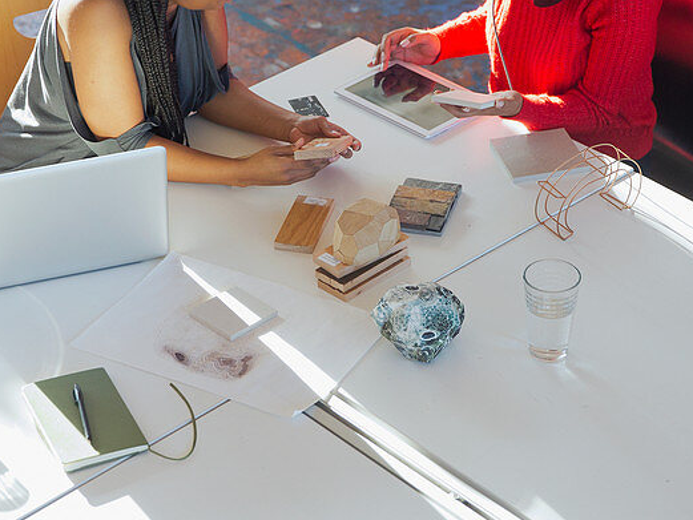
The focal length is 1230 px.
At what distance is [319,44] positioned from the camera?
4.35 meters

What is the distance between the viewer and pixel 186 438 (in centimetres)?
185

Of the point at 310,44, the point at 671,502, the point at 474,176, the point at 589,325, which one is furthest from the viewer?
the point at 310,44

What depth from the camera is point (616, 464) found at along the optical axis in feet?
5.85

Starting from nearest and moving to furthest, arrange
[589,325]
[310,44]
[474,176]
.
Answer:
[589,325] → [474,176] → [310,44]

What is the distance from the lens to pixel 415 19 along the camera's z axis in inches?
175

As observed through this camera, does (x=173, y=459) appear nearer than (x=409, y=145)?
Yes

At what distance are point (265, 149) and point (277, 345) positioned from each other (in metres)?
0.52

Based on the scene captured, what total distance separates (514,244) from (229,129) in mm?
720

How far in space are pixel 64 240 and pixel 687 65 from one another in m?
1.40

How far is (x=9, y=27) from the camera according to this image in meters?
2.73

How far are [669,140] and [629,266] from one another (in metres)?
0.72

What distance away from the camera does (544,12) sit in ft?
8.80

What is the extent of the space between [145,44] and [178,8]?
0.14 meters

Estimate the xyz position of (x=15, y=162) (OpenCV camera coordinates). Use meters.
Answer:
(-0.70, -0.21, 2.61)

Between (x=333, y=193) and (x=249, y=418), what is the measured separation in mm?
620

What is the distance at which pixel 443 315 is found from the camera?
192 cm

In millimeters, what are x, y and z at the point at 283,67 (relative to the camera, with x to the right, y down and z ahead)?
(-214, -662, 4215)

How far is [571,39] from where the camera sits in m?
2.64

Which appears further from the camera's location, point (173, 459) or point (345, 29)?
point (345, 29)

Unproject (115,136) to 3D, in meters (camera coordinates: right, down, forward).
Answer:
(-0.46, -0.25, 2.46)

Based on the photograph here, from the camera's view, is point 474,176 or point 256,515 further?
point 474,176

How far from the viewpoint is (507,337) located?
2016 millimetres
